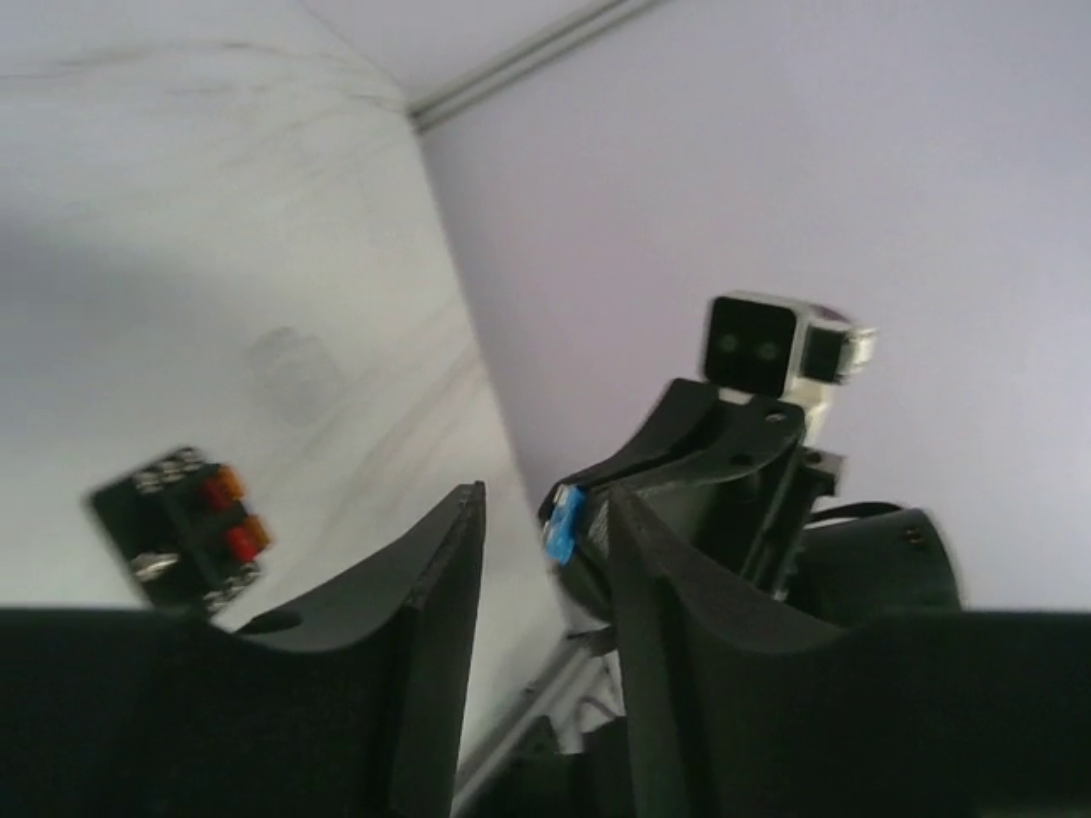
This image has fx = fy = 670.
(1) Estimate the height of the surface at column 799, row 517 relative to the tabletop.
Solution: 29.6 cm
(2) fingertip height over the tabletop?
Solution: 24.5 cm
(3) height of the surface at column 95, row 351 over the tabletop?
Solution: 0.0 cm
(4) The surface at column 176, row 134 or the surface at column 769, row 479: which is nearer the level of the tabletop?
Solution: The surface at column 176, row 134
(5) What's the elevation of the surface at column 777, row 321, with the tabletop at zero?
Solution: 31.4 cm
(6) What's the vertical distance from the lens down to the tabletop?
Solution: 30.4 cm
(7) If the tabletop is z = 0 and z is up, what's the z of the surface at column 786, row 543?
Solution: 28.9 cm
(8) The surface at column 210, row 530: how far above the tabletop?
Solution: 2.0 cm
